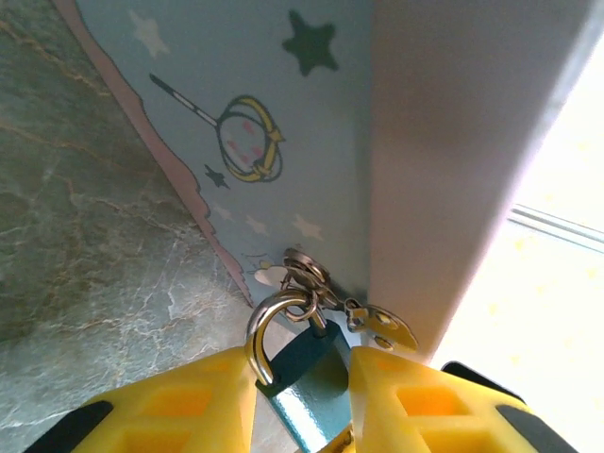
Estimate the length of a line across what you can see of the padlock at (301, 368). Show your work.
Physical size ≈ 2.5 cm
Endpoints: (263, 395), (344, 338)
Apparent size = sqrt((344 - 263)^2 + (395 - 338)^2) = 99 px
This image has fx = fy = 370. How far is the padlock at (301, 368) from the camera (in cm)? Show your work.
Depth = focal length * physical size / apparent size = 370 * 2.5 / 99 = 9.3 cm
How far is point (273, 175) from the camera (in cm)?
6.6
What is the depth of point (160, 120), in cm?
7.3
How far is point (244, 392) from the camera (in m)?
0.079
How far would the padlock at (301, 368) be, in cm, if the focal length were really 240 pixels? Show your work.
Depth = focal length * physical size / apparent size = 240 * 2.5 / 99 = 6.1 cm
